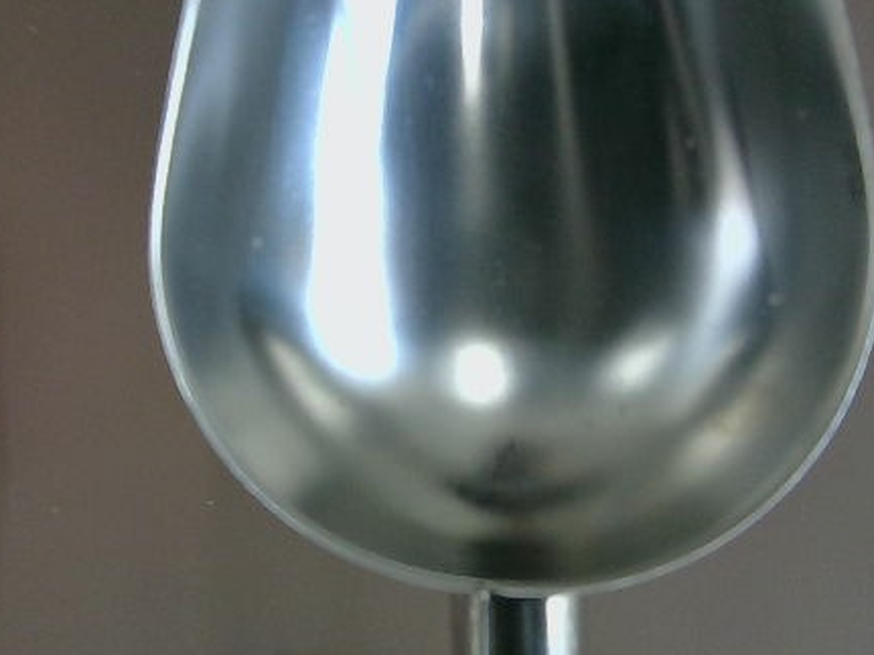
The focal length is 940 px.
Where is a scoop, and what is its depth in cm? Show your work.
Position in the image: (520, 224)
Endpoints: (167, 350), (866, 350)
Size in the image = 866 − 167 = 699 px
Actual size ≈ 10.9 cm
Distance from the camera = focal length × actual size / size in the image = 940 × 10.9 / 699 = 14.7 cm
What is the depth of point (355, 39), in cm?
15.0
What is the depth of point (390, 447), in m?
0.14
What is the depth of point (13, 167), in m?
0.34
